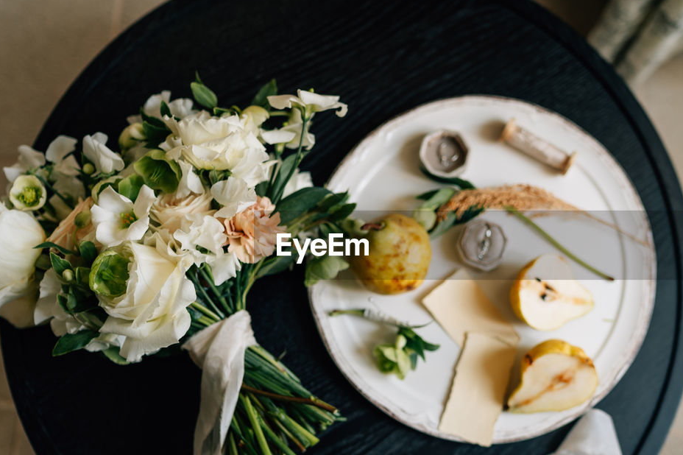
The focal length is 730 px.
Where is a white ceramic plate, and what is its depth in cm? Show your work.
Location: (493, 166)
Endpoints: (321, 333), (634, 192)
Span in the image = √((634 − 321)² + (333 − 192)²) = 343 px
Actual span ≈ 33.2 cm
Depth = focal length × actual span / span in the image = 730 × 33.2 / 343 = 70.7 cm
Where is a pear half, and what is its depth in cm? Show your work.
Location: (553, 379)
Endpoints: (507, 400), (591, 361)
Span in the image = √((591 − 507)² + (400 − 361)²) = 93 px
Actual span ≈ 8.4 cm
Depth = focal length × actual span / span in the image = 730 × 8.4 / 93 = 65.9 cm
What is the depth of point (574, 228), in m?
0.716
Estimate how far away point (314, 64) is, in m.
0.723
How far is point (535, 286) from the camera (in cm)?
68.1
